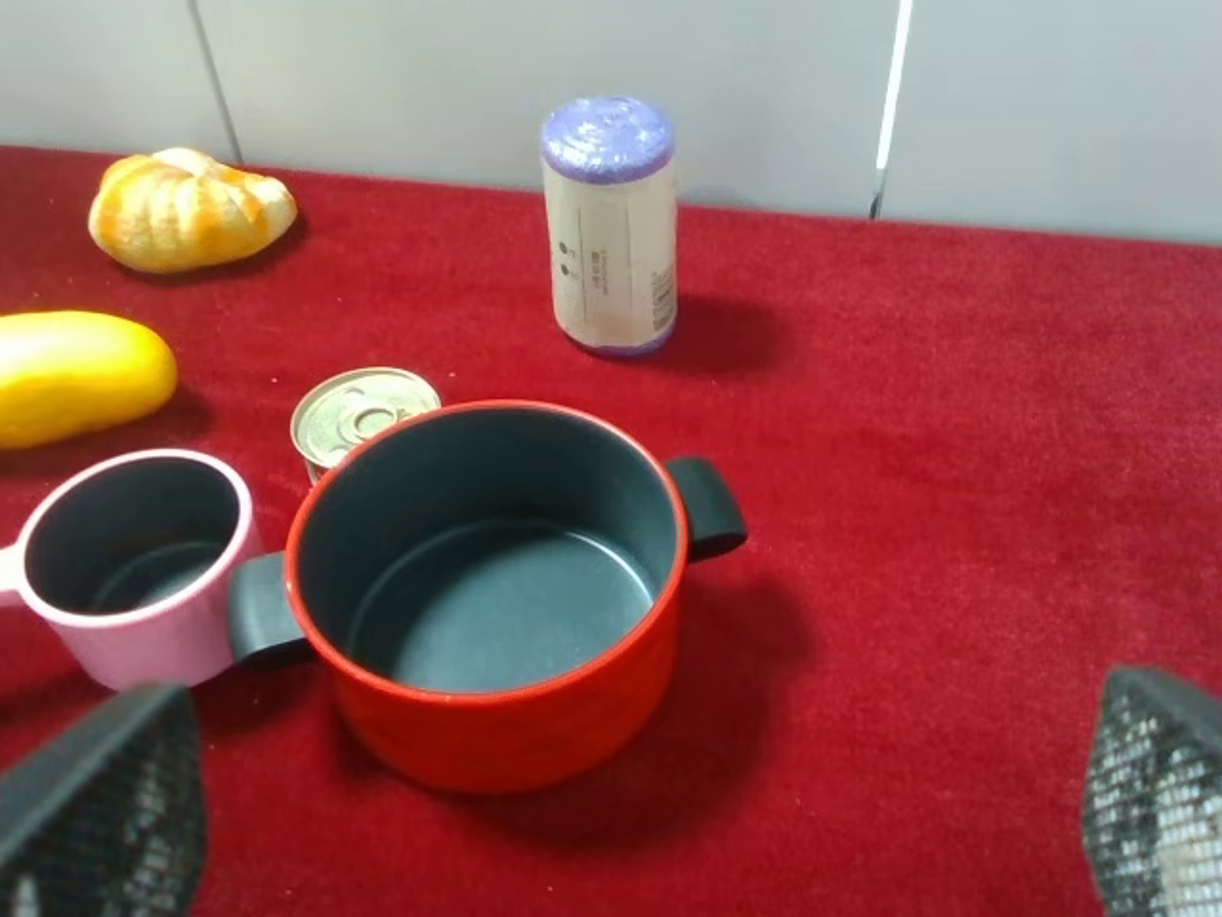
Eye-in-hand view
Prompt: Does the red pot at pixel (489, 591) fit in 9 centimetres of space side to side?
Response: no

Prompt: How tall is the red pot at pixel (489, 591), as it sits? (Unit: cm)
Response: 7.0 centimetres

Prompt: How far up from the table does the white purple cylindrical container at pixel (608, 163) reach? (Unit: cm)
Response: 11.6 centimetres

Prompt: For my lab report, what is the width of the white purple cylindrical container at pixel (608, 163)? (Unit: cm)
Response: 5.8 centimetres

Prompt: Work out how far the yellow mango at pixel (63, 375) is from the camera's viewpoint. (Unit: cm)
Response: 52.7 centimetres

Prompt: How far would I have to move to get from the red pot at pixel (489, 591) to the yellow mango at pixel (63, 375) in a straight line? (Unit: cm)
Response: 22.0 centimetres

